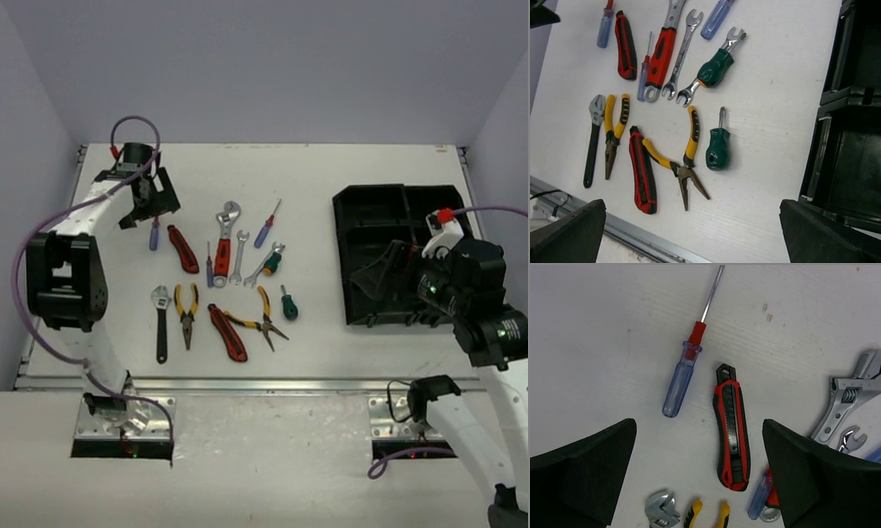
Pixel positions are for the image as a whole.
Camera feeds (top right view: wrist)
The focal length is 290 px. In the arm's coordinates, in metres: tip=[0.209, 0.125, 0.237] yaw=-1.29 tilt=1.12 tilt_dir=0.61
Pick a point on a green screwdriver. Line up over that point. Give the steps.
Green screwdriver: pixel (717, 145)
Spot straight below the gripper: (808, 210)
Gap right in the picture ~ -0.107 m
Gap up in the picture ~ 0.089 m
Picture right, in the arm's axes = (cos(yaw), sin(yaw)) = (cos(-1.29), sin(-1.29)) = (0.277, -0.961)
Picture up, in the arm's axes = (-sin(yaw), cos(yaw)) = (0.961, 0.277)
Move = gap right * picture right + gap up * picture up = -0.107 * (0.277, -0.961) + 0.089 * (0.961, 0.277) = (0.056, 0.127) m
Goal = tip + move = (0.209, 0.125) + (0.056, 0.127) = (0.265, 0.252) m
Distance to move = sqrt(0.056**2 + 0.127**2) = 0.139 m
Lined up to begin with (within 0.02 m)? 0.139 >= 0.02, so no
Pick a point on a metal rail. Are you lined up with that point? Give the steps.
Metal rail: pixel (699, 259)
Spot straight below the gripper: (808, 210)
Gap right in the picture ~ -0.160 m
Gap up in the picture ~ -0.069 m
Picture right, in the arm's axes = (cos(yaw), sin(yaw)) = (cos(-1.29), sin(-1.29)) = (0.277, -0.961)
Picture up, in the arm's axes = (-sin(yaw), cos(yaw)) = (0.961, 0.277)
Move = gap right * picture right + gap up * picture up = -0.160 * (0.277, -0.961) + (-0.069) * (0.961, 0.277) = (-0.111, 0.135) m
Goal = tip + move = (0.209, 0.125) + (-0.111, 0.135) = (0.098, 0.260) m
Distance to move = sqrt((-0.111)**2 + 0.135**2) = 0.175 m
Lined up (within 0.02 m)? 0.175 >= 0.02, so no
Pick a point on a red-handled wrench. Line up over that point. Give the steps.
Red-handled wrench: pixel (664, 50)
Spot straight below the gripper: (808, 210)
Gap right in the picture ~ -0.211 m
Gap up in the picture ~ 0.273 m
Picture right, in the arm's axes = (cos(yaw), sin(yaw)) = (cos(-1.29), sin(-1.29)) = (0.277, -0.961)
Picture up, in the arm's axes = (-sin(yaw), cos(yaw)) = (0.961, 0.277)
Move = gap right * picture right + gap up * picture up = -0.211 * (0.277, -0.961) + 0.273 * (0.961, 0.277) = (0.204, 0.278) m
Goal = tip + move = (0.209, 0.125) + (0.204, 0.278) = (0.413, 0.403) m
Distance to move = sqrt(0.204**2 + 0.278**2) = 0.345 m
Lined up to begin with (within 0.02 m)? 0.345 >= 0.02, so no
